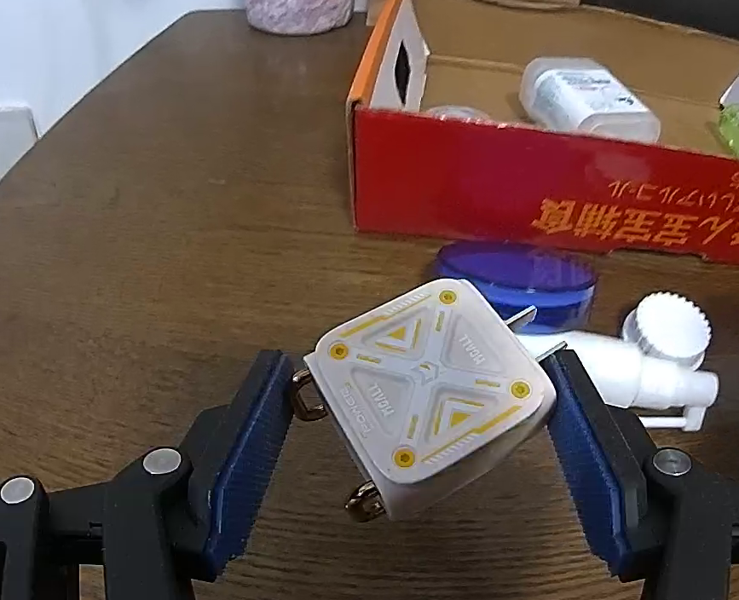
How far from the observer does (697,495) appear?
6.4 centimetres

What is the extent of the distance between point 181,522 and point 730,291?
26.9 cm

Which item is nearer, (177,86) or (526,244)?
(526,244)

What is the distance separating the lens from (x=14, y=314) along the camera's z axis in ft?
0.701

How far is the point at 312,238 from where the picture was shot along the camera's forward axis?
0.831 ft

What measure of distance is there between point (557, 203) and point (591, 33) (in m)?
0.231

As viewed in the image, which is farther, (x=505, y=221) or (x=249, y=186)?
(x=249, y=186)

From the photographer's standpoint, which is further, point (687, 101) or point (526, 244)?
point (687, 101)

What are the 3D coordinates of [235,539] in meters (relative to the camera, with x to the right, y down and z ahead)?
(-0.022, 0.039, 0.077)

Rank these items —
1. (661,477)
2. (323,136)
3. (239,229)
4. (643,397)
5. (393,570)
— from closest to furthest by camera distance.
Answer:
(661,477), (393,570), (643,397), (239,229), (323,136)

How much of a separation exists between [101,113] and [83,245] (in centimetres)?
15.5

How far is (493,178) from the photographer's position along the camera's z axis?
0.713 ft

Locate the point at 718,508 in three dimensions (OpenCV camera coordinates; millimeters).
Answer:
(49, 33, 60)

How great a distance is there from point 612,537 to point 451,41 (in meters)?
0.396

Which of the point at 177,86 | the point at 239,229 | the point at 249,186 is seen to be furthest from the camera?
the point at 177,86

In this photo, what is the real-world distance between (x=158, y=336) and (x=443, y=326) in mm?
146

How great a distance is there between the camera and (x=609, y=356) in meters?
0.173

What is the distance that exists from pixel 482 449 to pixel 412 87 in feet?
0.904

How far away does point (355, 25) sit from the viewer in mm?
462

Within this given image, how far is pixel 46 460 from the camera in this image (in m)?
0.168

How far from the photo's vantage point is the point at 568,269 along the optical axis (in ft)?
0.645

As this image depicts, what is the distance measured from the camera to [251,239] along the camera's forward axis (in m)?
0.252

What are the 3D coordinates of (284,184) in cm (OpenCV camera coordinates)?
(-4.8, -6.3, 28.3)
